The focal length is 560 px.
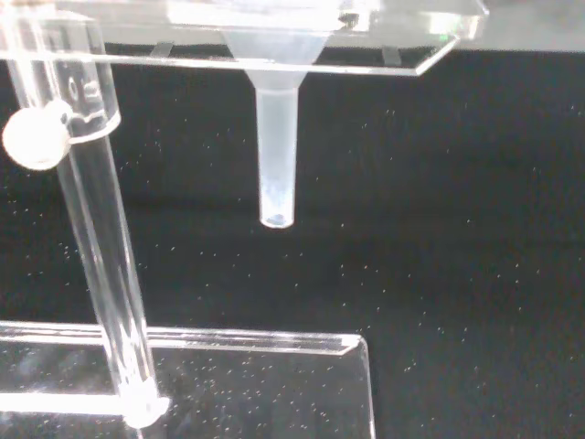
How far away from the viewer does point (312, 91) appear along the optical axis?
20.82 inches

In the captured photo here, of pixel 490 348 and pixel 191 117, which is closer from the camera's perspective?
pixel 490 348

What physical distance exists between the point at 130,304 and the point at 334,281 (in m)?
0.14

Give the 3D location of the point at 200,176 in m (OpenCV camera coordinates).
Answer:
(-0.069, -0.032, 0.408)

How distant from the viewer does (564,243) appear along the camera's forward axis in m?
0.35

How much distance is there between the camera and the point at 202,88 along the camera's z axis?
52.8 centimetres

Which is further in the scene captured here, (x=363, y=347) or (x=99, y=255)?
(x=363, y=347)

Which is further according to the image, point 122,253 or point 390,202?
point 390,202

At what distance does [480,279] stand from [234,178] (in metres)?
0.18

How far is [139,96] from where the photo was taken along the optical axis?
51.2 cm

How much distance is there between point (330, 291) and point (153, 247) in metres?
0.11

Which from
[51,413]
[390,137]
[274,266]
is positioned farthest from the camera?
[390,137]

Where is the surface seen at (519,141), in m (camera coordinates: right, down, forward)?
(0.183, -0.064, 0.458)

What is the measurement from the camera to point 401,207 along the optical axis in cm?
38.2

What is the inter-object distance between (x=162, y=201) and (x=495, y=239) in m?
0.22

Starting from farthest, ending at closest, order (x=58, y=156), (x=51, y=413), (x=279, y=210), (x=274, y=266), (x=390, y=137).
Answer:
(x=390, y=137), (x=274, y=266), (x=51, y=413), (x=279, y=210), (x=58, y=156)

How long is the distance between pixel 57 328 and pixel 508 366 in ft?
0.74

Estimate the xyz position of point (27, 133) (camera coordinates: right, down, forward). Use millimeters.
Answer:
(-65, -21, 137)

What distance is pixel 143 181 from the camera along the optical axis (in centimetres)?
40.2

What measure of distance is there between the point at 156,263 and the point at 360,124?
0.23m

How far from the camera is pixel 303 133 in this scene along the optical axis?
0.46 m

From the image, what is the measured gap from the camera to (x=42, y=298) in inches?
12.10

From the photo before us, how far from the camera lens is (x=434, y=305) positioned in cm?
30.9
